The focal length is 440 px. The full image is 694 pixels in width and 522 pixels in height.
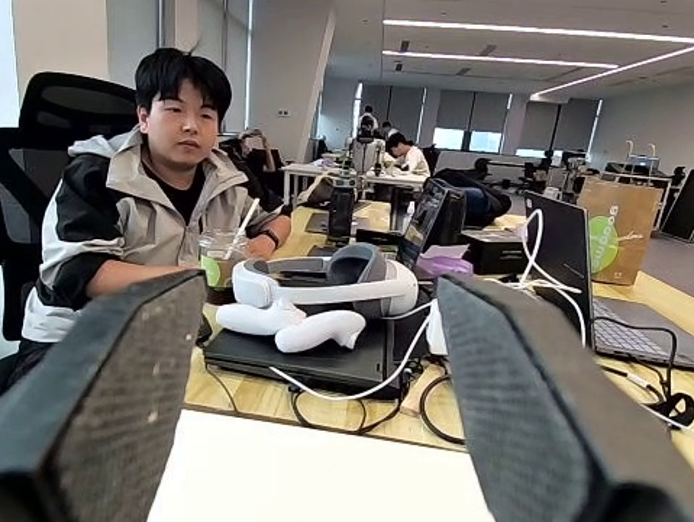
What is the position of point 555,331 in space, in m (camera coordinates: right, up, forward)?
(0.032, -0.011, 0.069)

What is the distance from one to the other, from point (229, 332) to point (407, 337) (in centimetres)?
27.4

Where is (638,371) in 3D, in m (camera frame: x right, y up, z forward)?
(0.456, -0.175, 0.719)

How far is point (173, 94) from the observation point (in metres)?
0.88

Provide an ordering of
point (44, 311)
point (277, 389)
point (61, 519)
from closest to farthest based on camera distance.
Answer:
point (61, 519), point (277, 389), point (44, 311)

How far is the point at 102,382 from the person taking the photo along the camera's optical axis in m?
0.06

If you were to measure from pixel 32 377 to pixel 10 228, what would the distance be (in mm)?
1220

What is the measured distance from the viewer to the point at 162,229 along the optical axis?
945 mm

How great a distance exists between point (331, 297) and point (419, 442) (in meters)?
0.24

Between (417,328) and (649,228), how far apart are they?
0.85 m

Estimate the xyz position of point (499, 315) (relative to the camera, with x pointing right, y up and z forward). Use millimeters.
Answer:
(24, -9, 72)

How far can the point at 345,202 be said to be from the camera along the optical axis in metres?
1.32

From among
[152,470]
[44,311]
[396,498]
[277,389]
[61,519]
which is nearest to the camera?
[61,519]

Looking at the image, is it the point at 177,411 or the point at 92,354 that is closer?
the point at 92,354

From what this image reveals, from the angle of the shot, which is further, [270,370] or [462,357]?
[270,370]

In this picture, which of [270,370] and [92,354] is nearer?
[92,354]

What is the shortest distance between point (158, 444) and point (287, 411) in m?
0.47

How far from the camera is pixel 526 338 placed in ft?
0.22

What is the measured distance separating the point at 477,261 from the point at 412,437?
0.76m

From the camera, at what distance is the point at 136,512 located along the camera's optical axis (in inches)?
2.69

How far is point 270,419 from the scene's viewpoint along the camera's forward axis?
1.665 ft

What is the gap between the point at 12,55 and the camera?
1183 millimetres

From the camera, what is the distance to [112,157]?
893mm
